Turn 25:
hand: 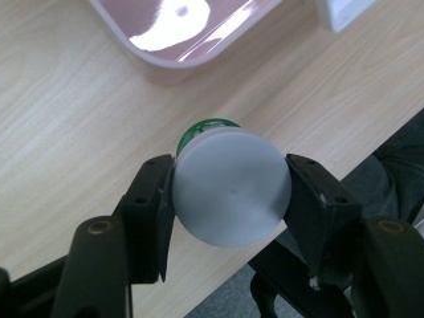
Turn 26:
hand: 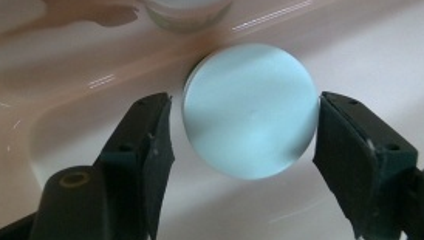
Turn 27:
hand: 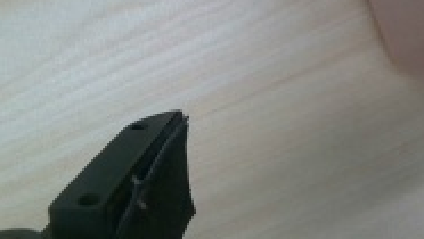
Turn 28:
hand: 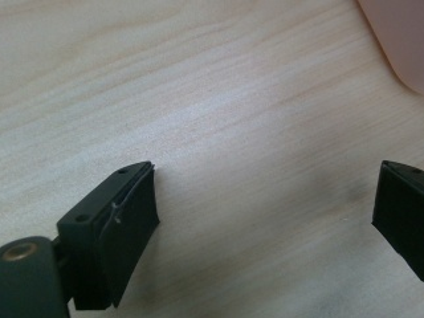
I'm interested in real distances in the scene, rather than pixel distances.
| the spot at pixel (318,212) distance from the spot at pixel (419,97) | 0.070 m. |
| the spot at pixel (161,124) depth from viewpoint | 0.109 m. |
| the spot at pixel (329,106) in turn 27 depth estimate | 0.206 m. |
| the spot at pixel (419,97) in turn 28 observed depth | 0.118 m. |
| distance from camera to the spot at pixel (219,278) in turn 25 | 0.272 m. |
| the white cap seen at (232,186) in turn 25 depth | 0.094 m. |
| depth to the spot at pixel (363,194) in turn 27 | 0.209 m. |
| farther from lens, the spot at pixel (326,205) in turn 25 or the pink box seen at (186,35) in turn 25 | The pink box seen at (186,35) in turn 25. |
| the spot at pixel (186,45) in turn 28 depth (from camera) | 0.114 m. |
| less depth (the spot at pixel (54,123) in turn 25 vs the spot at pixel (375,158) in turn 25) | The spot at pixel (54,123) in turn 25. |
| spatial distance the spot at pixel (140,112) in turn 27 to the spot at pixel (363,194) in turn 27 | 0.100 m. |
